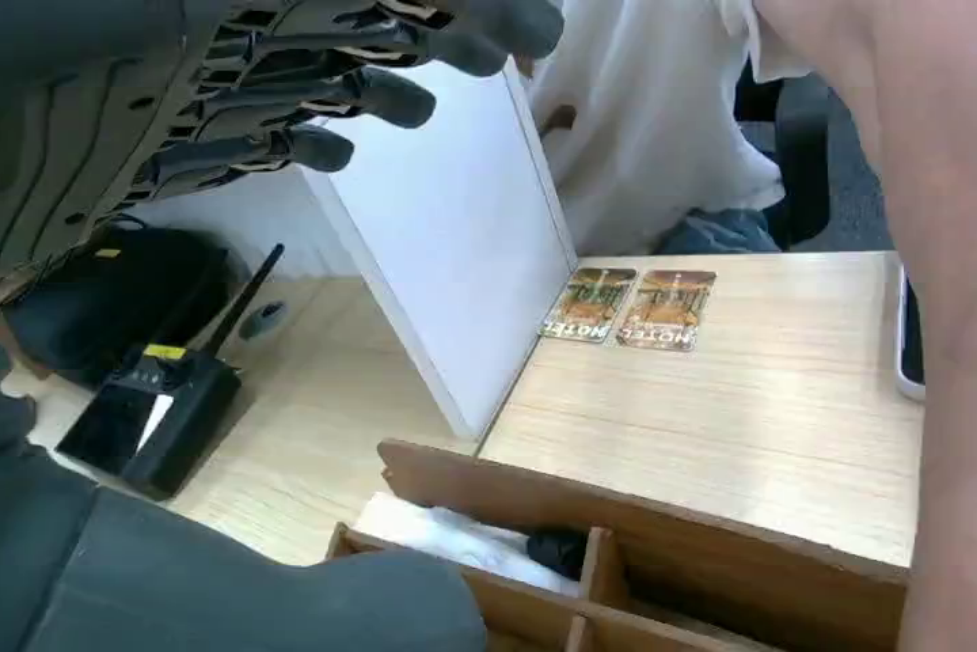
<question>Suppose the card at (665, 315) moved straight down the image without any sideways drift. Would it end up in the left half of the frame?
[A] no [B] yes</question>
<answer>A</answer>
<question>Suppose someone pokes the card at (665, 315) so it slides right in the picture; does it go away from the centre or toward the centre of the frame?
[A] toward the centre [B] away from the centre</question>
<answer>B</answer>
